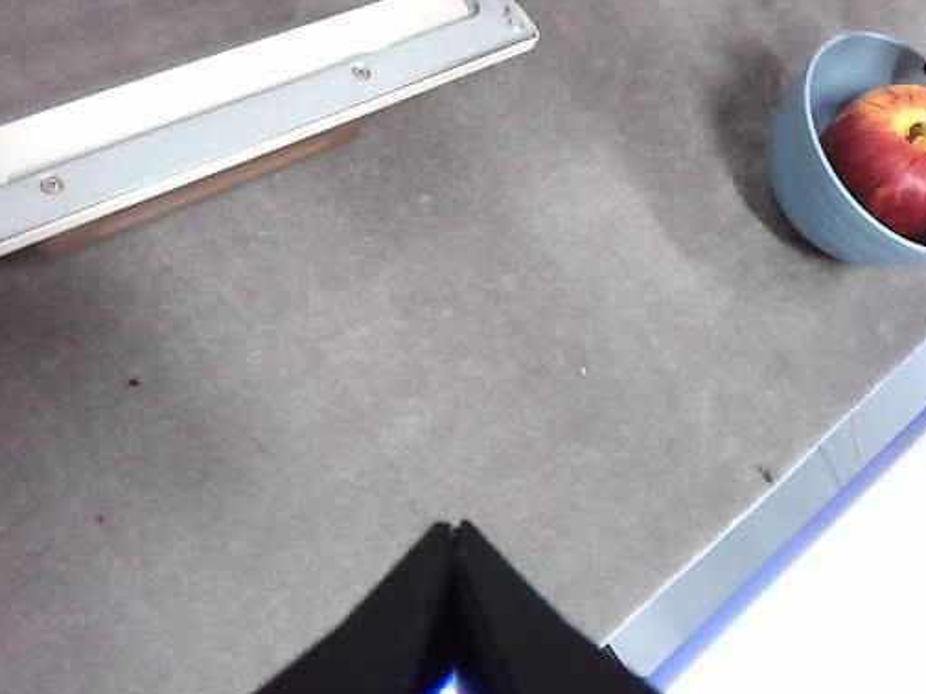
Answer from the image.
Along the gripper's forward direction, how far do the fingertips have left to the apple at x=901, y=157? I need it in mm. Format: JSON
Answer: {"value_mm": 303}
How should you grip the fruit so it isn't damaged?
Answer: Close the jaws gently around its sides and lift it slowly, so it doesn't bruise.
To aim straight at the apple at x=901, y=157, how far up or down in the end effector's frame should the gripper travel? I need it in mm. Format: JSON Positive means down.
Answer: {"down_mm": -31}
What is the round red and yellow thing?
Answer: An apple
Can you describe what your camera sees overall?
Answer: I'm looking down at a mottled grey surface with a few small specks on it. A blue container holding a red and yellow fruit is at the upper right, and a pale frame-like piece with screws is at the upper left. My dark gripper tips are at the bottom, near an edge of the surface.
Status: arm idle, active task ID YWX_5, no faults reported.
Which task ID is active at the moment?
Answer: YWX_5
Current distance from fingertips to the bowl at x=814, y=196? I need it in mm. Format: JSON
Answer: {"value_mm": 344}
